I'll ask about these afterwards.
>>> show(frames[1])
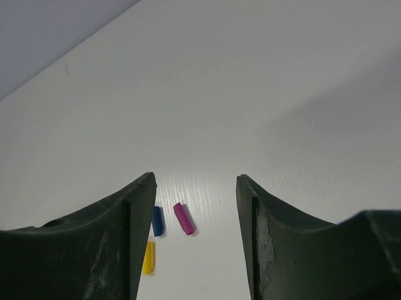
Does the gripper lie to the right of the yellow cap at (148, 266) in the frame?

yes

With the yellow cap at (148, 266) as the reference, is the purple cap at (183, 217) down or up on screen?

up

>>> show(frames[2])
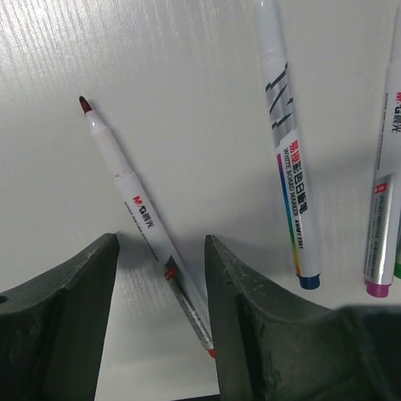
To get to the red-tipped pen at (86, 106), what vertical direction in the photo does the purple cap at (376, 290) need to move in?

up

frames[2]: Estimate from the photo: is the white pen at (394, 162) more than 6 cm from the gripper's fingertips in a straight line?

yes

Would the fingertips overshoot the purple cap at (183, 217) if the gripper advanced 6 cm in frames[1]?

yes

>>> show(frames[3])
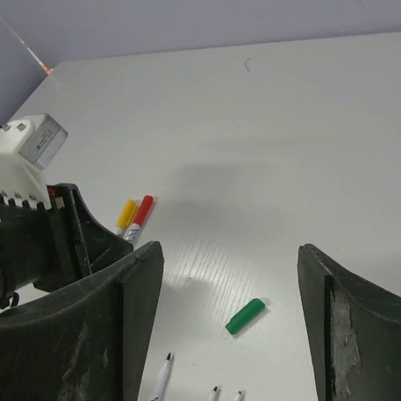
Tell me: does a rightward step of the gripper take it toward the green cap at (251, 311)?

yes

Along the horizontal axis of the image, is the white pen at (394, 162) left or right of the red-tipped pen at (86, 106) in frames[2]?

right

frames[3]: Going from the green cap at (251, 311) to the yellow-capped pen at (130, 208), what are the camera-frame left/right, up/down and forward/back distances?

15.3 cm to the left, 9.6 cm up, 12.0 cm forward

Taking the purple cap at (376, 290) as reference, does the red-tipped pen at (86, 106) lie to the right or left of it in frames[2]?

left

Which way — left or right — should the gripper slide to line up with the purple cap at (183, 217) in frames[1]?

left

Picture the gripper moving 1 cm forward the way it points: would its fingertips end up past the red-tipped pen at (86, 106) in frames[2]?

no

